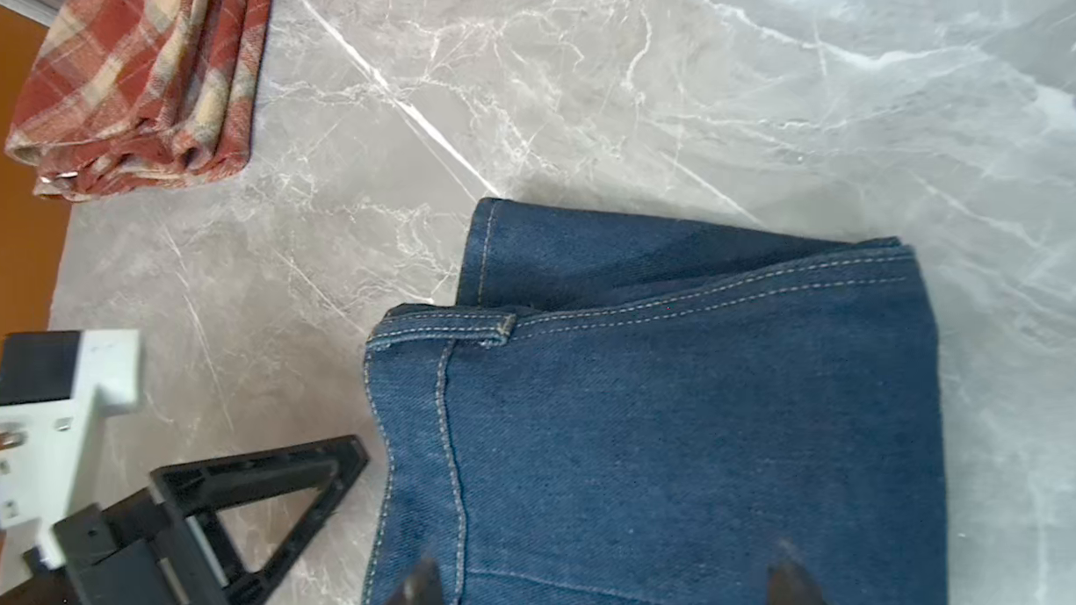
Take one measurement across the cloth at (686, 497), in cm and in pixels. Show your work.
True span ≈ 20.2 cm
Endpoints: (386, 497), (944, 497)
Span in the image = 944 - 386 = 558 px
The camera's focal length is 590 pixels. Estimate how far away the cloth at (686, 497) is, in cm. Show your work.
Depth = focal length * true span / span in the image = 590 * 20.2 / 558 = 21.4 cm
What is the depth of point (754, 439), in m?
0.187
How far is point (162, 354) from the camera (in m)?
0.428
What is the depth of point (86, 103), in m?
0.474
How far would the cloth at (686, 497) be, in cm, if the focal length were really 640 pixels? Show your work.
Depth = focal length * true span / span in the image = 640 * 20.2 / 558 = 23.2 cm
